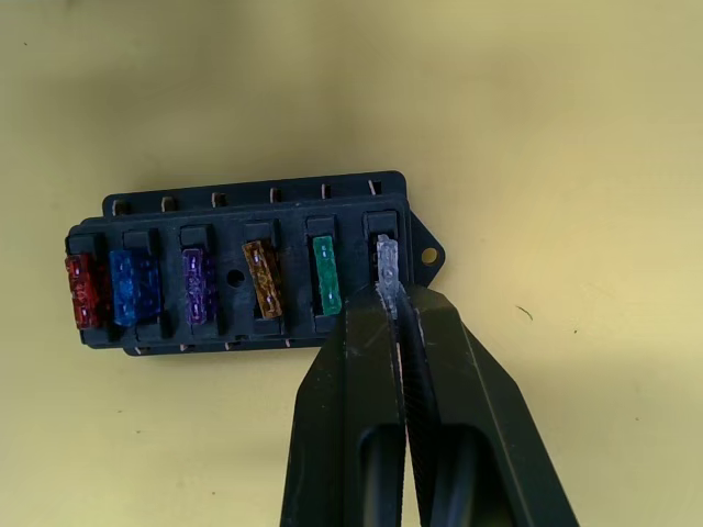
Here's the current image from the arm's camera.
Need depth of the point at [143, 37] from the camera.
0.130 metres
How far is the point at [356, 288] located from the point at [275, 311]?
0.022 metres
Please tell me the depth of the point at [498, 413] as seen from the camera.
0.062 metres
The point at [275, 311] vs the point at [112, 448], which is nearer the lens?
the point at [275, 311]
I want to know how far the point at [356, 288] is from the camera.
0.111 metres
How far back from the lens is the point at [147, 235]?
0.114 metres
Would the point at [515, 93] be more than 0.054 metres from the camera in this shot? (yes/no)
yes
